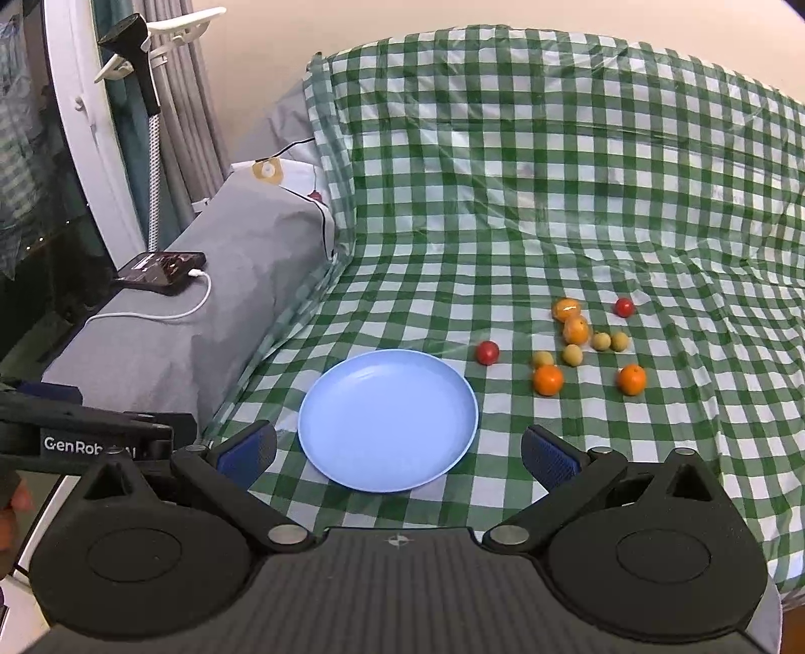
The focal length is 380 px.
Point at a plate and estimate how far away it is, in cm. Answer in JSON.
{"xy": [388, 473], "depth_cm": 36.4}
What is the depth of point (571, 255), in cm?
59.9
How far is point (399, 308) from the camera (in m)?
0.570
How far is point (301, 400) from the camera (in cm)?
44.0
